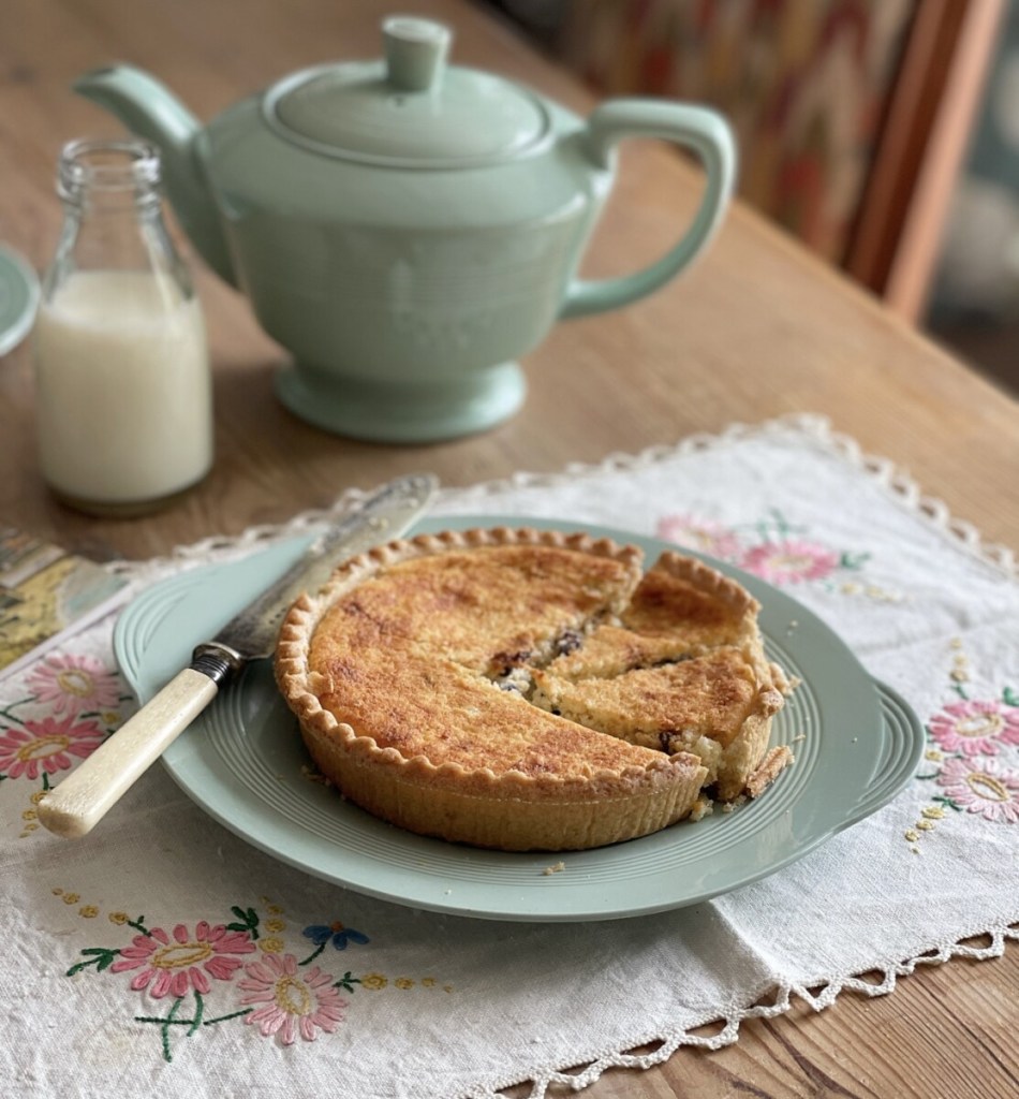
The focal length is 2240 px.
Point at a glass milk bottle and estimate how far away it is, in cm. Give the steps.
Position in the image: (120, 341)
Endpoints: (109, 141), (130, 513)
Size in the image = sqrt((130 - 109)^2 + (513 - 141)^2) = 373 px
True size: about 14.6 cm
Depth = focal length * true size / size in the image = 2240 * 14.6 / 373 = 87.7 cm
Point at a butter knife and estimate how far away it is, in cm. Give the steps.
Position in the image: (223, 658)
Endpoints: (45, 826), (427, 473)
Size in the image = sqrt((427 - 45)^2 + (826 - 473)^2) = 520 px
True size: about 17.3 cm
Depth = focal length * true size / size in the image = 2240 * 17.3 / 520 = 74.5 cm
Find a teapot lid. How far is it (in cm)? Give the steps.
Position in the image: (408, 105)
Endpoints: (265, 99), (548, 117)
Size in the image = sqrt((548 - 265)^2 + (117 - 99)^2) = 284 px
True size: about 11.7 cm
Depth = focal length * true size / size in the image = 2240 * 11.7 / 284 = 92.3 cm
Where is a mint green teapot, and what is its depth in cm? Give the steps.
Position in the image: (410, 225)
Endpoints: (174, 203), (700, 247)
Size in the image = sqrt((700 - 174)^2 + (247 - 203)^2) = 528 px
True size: about 21.9 cm
Depth = focal length * true size / size in the image = 2240 * 21.9 / 528 = 92.9 cm
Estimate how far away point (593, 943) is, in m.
0.700
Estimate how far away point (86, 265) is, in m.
0.875
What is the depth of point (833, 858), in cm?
73.6
